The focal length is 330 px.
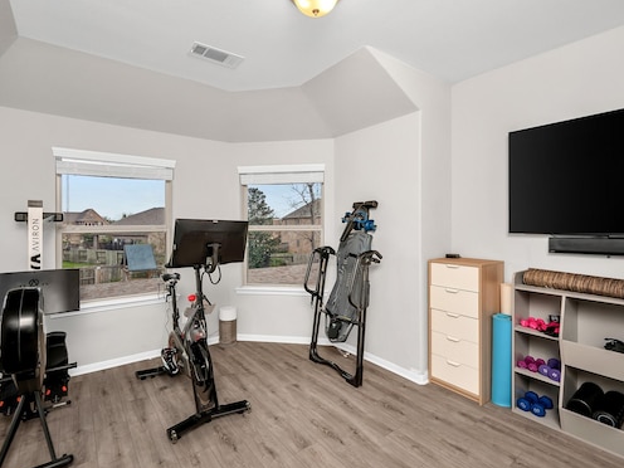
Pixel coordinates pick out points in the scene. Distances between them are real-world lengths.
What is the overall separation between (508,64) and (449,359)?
2.65 metres

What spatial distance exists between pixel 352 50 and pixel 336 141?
1.30m

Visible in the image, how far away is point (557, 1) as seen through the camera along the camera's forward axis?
2133mm

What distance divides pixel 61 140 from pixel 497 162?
13.4 ft

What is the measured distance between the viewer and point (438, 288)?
304cm

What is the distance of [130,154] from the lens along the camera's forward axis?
3.44 m

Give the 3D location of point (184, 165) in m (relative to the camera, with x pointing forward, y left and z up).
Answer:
(3.80, 1.49, 0.80)

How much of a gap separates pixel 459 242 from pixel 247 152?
263 centimetres

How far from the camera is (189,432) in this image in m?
2.35

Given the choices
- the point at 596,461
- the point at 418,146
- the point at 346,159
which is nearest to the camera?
the point at 596,461

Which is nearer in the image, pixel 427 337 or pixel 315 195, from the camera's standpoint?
pixel 427 337

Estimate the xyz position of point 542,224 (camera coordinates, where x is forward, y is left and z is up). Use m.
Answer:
(2.73, -1.86, 0.08)

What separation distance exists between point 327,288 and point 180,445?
7.40 ft

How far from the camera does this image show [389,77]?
9.38 ft

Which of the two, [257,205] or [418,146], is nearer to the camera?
[418,146]

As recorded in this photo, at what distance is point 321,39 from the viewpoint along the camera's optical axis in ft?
8.30

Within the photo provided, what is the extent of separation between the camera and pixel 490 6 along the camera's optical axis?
85.7 inches

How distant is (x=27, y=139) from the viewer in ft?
9.60

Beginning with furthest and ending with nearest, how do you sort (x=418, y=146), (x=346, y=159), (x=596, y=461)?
(x=346, y=159) → (x=418, y=146) → (x=596, y=461)

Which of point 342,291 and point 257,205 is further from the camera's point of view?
point 257,205

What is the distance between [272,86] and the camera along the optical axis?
335 cm

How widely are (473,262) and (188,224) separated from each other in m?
2.40

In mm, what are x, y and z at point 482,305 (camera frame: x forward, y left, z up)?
(2778, -1392, -578)
